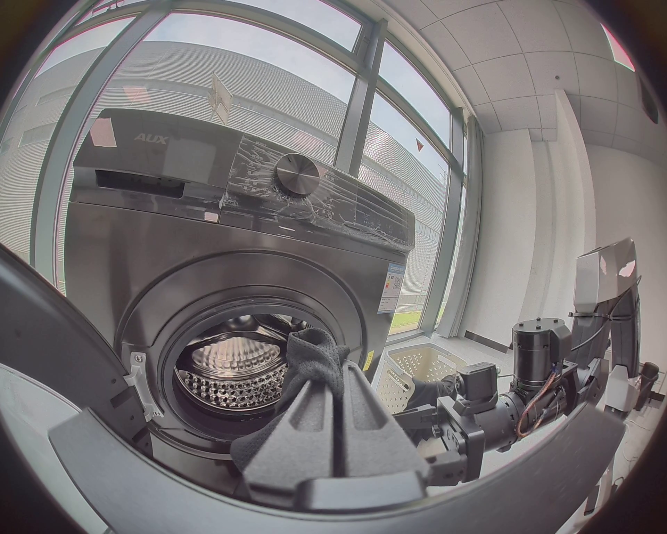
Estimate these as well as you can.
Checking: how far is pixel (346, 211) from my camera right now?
Roughly 26.9 centimetres
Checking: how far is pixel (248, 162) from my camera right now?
Roughly 18.5 centimetres
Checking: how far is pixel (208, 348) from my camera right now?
Roughly 45.6 centimetres
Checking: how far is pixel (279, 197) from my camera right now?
Roughly 20.9 centimetres
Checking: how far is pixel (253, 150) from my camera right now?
Roughly 18.7 centimetres
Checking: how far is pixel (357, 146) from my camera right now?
Roughly 85.8 centimetres
